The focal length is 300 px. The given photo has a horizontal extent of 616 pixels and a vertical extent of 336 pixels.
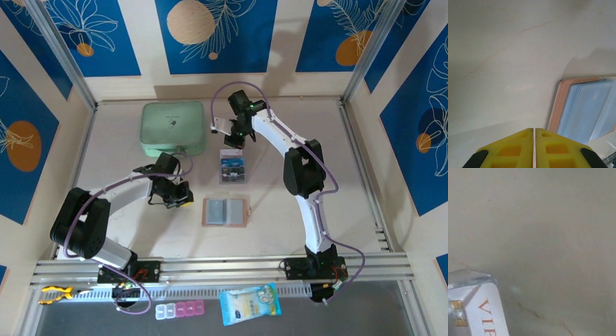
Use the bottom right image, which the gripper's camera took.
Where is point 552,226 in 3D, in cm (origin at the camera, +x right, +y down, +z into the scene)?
(1.2, -1.5, 17.4)

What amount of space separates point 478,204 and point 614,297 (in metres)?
0.097

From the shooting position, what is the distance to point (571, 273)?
175 millimetres

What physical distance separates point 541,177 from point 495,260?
2.18 inches

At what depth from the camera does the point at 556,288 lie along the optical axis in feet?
0.575

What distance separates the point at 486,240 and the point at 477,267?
0.017 metres

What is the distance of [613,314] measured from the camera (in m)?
0.176

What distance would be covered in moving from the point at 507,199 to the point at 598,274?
0.070 metres

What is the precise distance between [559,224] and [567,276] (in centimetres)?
3.1

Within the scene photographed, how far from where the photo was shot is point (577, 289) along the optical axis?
175 millimetres

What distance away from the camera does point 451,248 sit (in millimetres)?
175

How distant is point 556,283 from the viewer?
175 millimetres

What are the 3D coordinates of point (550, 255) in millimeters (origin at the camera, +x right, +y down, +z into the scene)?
(11, 2, 175)

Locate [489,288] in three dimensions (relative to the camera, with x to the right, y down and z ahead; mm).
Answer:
(-16, 13, 112)

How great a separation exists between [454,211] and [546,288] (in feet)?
0.229

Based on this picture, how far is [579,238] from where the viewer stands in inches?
6.87

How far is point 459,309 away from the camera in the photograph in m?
0.125

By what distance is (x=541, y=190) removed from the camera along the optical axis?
0.174 m
